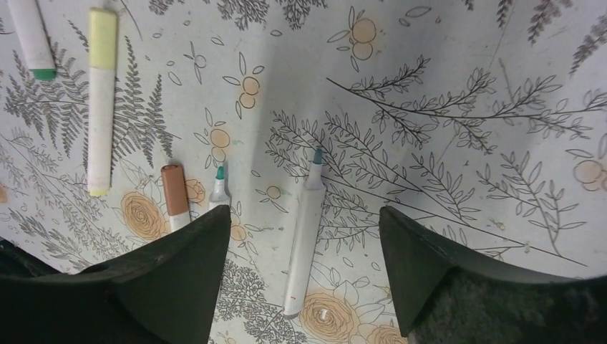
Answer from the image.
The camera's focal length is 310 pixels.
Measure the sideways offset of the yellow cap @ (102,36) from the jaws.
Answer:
0.112 m to the left
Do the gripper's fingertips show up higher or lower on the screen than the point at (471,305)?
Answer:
higher
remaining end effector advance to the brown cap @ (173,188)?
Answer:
0.033 m
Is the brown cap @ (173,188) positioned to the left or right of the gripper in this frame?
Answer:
left
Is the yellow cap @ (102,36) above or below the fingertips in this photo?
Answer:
above
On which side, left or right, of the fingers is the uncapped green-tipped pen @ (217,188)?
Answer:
left
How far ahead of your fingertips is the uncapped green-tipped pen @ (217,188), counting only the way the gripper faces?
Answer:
0.027 m
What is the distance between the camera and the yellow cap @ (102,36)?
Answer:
0.169 m
